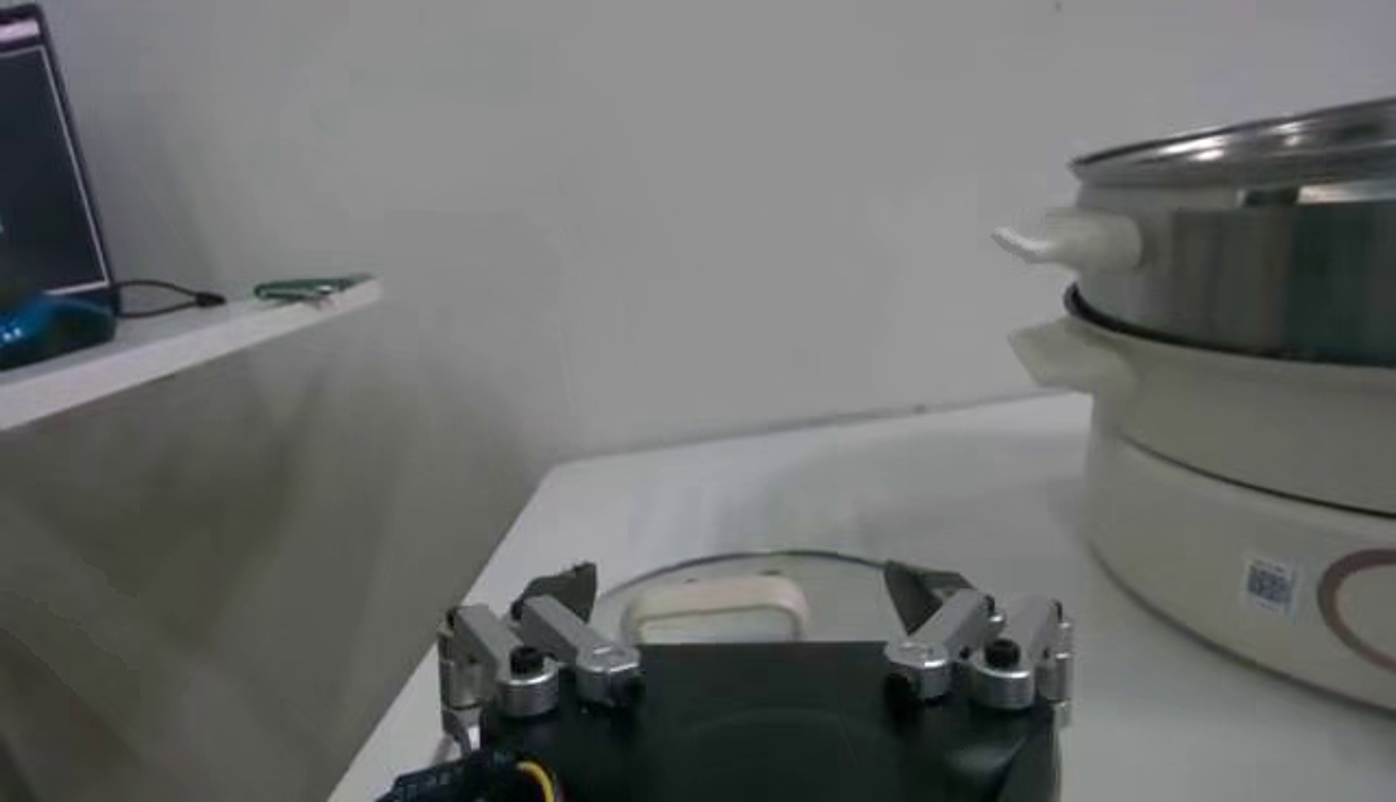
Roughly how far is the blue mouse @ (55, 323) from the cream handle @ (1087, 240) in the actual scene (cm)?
53.1

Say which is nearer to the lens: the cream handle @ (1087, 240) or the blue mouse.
cream handle

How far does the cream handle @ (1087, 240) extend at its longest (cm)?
6.9

